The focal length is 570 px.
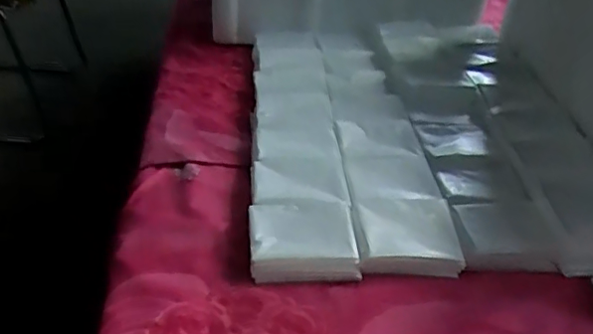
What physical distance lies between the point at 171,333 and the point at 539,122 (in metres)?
0.425

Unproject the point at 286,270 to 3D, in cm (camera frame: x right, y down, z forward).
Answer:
(-0.8, 8.3, 45.6)

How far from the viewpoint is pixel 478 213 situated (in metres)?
0.513

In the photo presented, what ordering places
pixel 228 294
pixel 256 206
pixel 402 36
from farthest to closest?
pixel 402 36, pixel 256 206, pixel 228 294

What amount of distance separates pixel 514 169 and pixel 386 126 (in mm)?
136

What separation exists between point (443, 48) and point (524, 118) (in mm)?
183

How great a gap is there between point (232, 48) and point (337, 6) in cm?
16.8

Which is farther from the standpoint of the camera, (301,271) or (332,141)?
(332,141)

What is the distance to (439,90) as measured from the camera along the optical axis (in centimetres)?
63.7

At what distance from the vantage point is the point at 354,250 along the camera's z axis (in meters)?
0.459

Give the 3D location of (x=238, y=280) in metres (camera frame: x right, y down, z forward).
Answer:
(-0.047, 0.092, 0.459)

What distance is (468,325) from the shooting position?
0.435 meters

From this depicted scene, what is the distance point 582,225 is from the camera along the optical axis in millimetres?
459

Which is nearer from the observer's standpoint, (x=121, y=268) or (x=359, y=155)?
(x=121, y=268)

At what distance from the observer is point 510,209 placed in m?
0.518

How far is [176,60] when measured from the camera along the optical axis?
79.5 cm

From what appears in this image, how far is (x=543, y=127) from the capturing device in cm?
58.9

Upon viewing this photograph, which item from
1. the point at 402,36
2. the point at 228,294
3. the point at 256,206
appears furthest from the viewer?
the point at 402,36

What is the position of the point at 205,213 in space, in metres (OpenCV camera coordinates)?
(-0.083, 0.042, 0.518)

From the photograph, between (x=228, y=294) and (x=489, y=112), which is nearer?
(x=228, y=294)

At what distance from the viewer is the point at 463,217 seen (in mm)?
505

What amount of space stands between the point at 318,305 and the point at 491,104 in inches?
13.26

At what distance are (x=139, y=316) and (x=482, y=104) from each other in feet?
1.440
